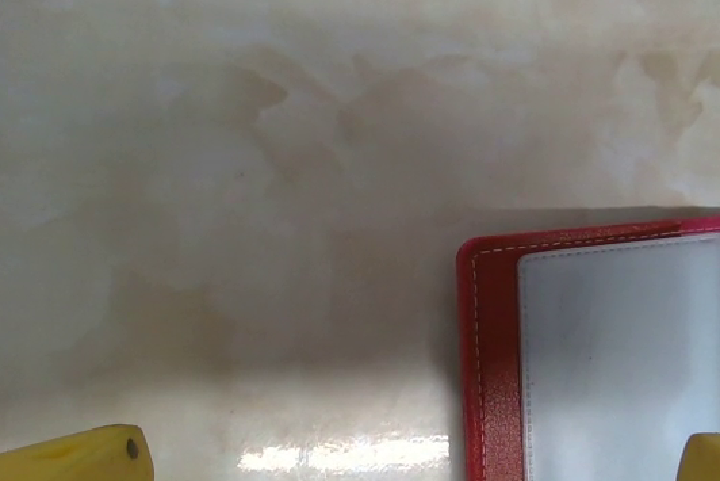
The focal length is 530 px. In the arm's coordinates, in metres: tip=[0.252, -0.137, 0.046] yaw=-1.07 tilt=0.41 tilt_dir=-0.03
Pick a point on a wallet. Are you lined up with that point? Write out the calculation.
Wallet: pixel (616, 342)
Going straight down, the gripper lands at: (383, 389)
Error right in the image ≈ 0.061 m
Error up in the image ≈ 0.009 m
Image right, in the arm's axes = (cos(yaw), sin(yaw)) = (cos(-1.07), sin(-1.07)) = (0.480, -0.877)
Image up, in the arm's axes = (-sin(yaw), cos(yaw)) = (0.877, 0.480)
Move = error right · image right + error up · image up = 0.061 · (0.480, -0.877) + 0.009 · (0.877, 0.480) = (0.037, -0.049) m
Target = tip + move = (0.252, -0.137) + (0.037, -0.049) = (0.289, -0.186) m
Distance to move = √(0.037² + (-0.049)²) = 0.061 m
Lined up (within 0.02 m)? 0.061 ≥ 0.02, so no
